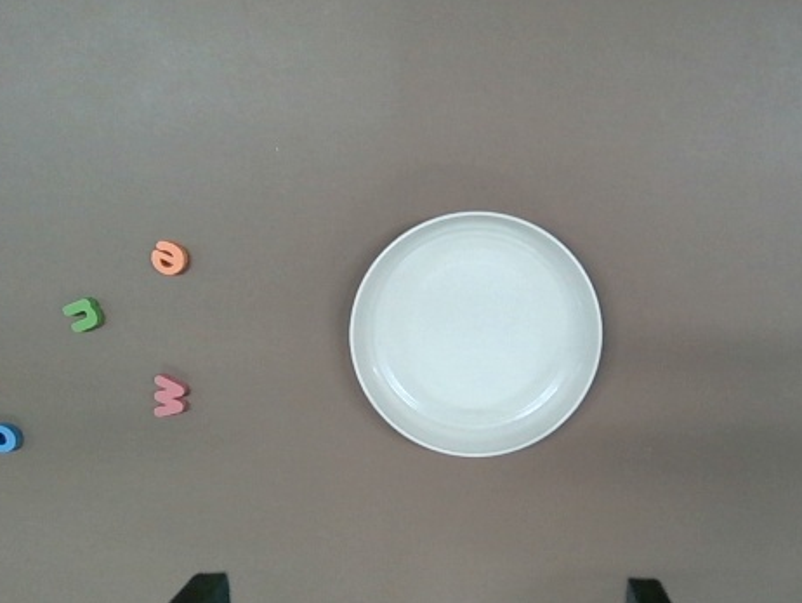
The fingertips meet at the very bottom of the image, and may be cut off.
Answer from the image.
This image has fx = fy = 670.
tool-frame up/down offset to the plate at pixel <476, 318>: 0.039 m up
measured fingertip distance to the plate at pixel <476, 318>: 0.392 m
